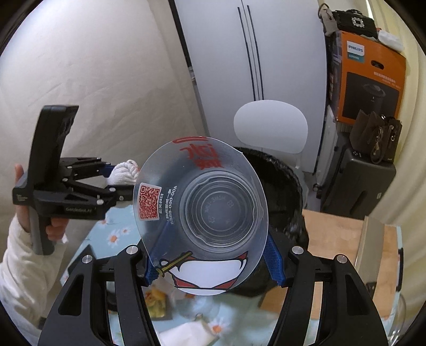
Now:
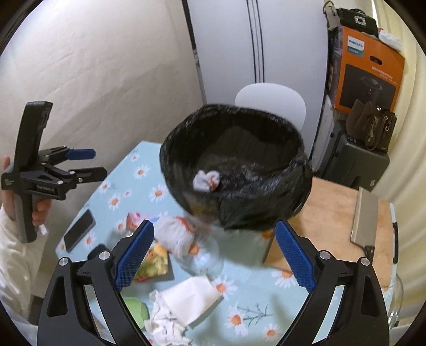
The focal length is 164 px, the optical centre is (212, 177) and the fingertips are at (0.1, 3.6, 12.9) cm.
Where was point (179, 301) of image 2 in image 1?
[176, 342]
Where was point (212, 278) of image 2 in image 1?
[209, 320]
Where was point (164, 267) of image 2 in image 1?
[162, 311]
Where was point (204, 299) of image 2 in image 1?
[200, 341]
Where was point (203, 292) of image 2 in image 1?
[199, 336]
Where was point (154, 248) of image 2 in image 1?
[151, 292]
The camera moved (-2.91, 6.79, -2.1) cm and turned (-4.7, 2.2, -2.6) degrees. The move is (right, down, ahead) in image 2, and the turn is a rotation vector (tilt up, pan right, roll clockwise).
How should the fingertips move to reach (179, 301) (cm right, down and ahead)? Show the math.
In image 1: (176, 342)
Lens distortion: too large to triangulate
Depth by eye ≈ 21.0 cm
Right of the camera ≈ -5.5 cm
Down from the camera ≈ 20.7 cm
Offset = (right, down, depth) − fingertips = (-5.5, 20.7, 21.0) − (0.1, 3.6, 12.9) = (-5.6, 17.1, 8.1) cm
If I closed now, would that point be between the fingertips? no
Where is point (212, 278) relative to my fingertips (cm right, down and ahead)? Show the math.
In image 1: (209, 320)
Lens distortion: too large to triangulate
Depth by eye ≈ 27.9 cm
Right of the camera ≈ 0.1 cm
Down from the camera ≈ 19.9 cm
Offset = (right, down, depth) − fingertips = (0.1, 19.9, 27.9) − (0.1, 3.6, 12.9) = (0.0, 16.3, 15.0) cm
If I closed now, would that point be between the fingertips? no
